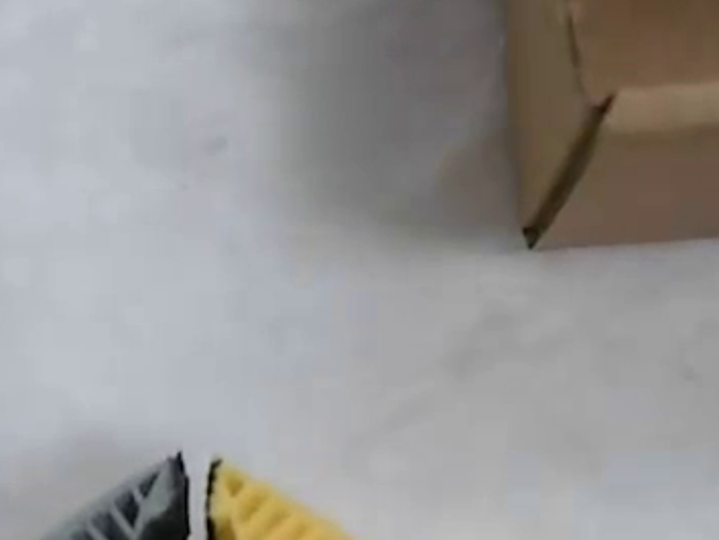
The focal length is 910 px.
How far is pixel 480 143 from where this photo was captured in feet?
0.50

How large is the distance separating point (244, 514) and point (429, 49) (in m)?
0.08

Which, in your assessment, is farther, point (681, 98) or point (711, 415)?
point (711, 415)

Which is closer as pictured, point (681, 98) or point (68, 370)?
point (681, 98)

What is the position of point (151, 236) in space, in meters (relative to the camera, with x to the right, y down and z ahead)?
(-0.035, -0.006, 0.152)

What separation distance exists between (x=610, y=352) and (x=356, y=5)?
71 millimetres

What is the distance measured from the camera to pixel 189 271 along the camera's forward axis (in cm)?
15.1

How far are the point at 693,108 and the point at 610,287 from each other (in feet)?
0.17

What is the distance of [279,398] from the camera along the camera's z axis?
5.73 inches

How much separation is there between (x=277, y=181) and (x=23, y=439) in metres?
0.06

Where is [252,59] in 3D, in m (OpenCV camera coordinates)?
(-0.018, -0.036, 0.158)

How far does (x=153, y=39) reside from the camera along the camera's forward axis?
160mm

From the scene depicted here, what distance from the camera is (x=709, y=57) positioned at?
0.15 meters

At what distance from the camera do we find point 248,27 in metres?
0.16

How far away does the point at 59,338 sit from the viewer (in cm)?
14.9

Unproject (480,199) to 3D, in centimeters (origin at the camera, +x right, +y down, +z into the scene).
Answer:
(1.9, -1.1, 15.1)

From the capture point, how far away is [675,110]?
0.330 ft

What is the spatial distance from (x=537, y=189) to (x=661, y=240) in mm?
25

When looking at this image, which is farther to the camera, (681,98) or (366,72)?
(366,72)

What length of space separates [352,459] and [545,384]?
0.03m

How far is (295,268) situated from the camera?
15.0cm
